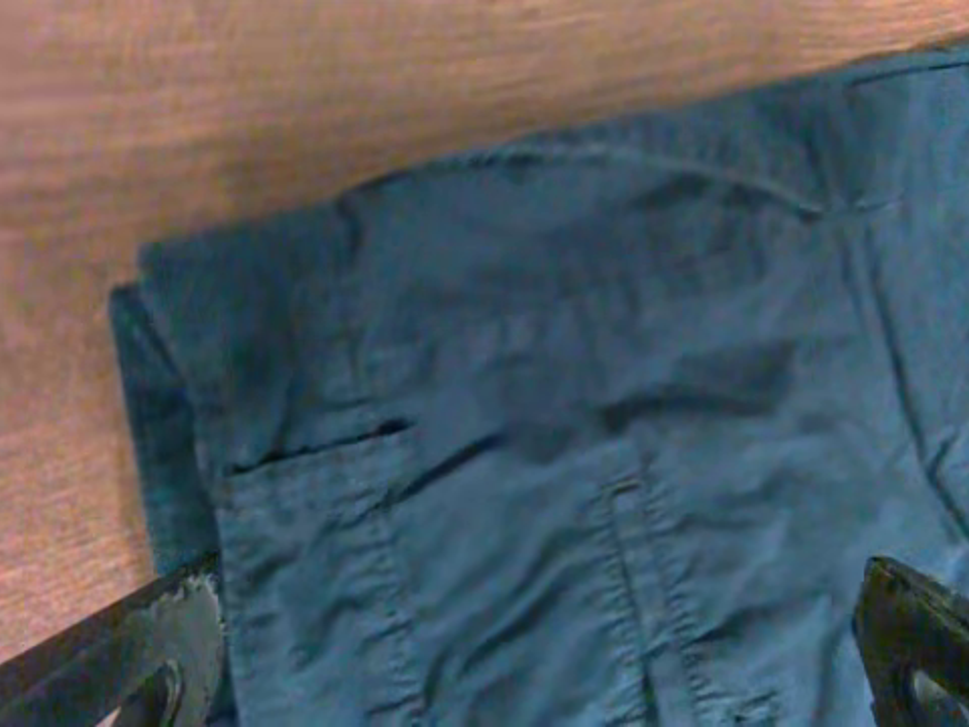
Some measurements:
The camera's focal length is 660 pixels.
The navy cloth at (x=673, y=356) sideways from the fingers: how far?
right 4.3cm
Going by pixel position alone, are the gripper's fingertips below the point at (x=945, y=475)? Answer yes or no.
yes
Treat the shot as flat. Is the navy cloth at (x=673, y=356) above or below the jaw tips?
above
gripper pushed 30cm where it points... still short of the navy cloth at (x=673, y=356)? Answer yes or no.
no
